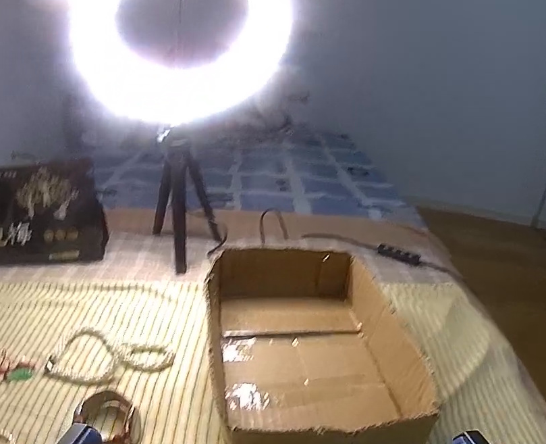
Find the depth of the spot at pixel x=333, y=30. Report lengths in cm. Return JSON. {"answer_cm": 165.1}
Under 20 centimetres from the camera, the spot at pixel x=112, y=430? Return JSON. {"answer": false}
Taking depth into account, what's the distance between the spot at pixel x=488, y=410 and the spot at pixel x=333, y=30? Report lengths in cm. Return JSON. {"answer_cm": 165.4}
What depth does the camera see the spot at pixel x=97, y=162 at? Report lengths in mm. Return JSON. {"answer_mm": 1101}
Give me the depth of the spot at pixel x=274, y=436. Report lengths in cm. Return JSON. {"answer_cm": 24.5}
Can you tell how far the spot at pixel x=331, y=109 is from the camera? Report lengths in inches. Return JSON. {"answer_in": 70.6}
